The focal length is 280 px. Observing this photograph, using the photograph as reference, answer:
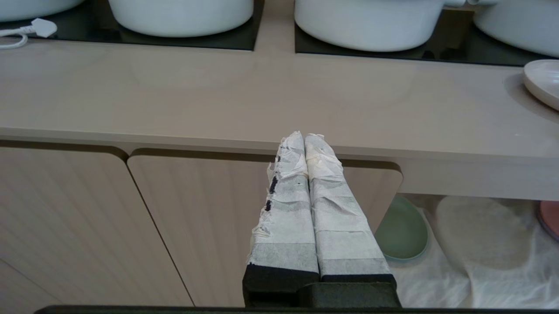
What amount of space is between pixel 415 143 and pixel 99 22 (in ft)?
2.311

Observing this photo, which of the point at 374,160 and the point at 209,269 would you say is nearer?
the point at 374,160

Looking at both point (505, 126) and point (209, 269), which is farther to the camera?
point (209, 269)

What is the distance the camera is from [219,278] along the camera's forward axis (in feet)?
2.206

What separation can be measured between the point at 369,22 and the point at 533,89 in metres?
0.297

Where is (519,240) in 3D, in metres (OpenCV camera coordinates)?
(0.647, 0.218, 0.764)

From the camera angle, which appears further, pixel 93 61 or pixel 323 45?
pixel 323 45

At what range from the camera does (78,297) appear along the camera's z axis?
2.692 ft

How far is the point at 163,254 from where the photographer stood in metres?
0.601

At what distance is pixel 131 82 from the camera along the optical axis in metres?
0.471

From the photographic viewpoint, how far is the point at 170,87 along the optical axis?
465 mm

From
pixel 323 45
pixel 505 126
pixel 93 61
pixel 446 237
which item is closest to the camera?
pixel 505 126

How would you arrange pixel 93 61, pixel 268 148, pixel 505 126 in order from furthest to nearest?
pixel 93 61 → pixel 505 126 → pixel 268 148

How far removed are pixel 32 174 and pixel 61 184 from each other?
0.041m

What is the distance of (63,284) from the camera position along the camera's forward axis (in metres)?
0.754

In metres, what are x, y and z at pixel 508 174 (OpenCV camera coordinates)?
(0.332, 0.020, 0.409)

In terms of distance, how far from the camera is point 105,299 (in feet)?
2.677

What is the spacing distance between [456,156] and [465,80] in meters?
0.227

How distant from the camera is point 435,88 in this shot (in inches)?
19.54

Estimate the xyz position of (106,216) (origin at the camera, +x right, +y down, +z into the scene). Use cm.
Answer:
(-31.2, 10.0, 51.0)

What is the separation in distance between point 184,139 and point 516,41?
0.723 metres

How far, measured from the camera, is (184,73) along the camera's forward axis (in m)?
0.496

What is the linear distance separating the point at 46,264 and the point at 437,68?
96.6 centimetres
